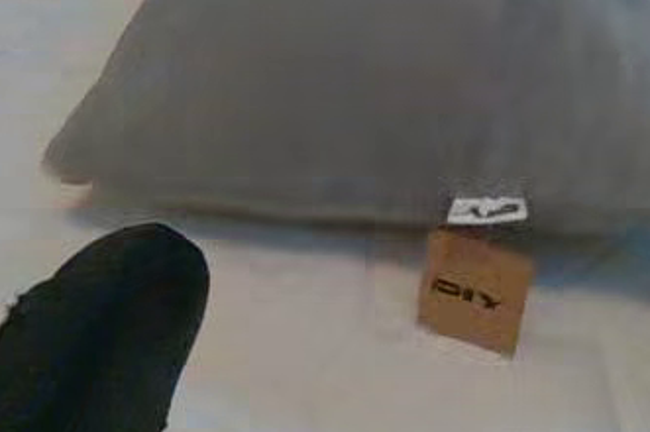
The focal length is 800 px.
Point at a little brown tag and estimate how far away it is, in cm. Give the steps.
Position in the image: (474, 295)
Endpoints: (423, 278), (525, 299)
Size in the image = √((525 − 423)² + (299 − 278)²) = 104 px
Actual size ≈ 4.1 cm
Depth = focal length × actual size / size in the image = 800 × 4.1 / 104 = 31.5 cm
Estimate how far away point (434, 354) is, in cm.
31.4
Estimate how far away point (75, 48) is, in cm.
44.0
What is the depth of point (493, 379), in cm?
30.8
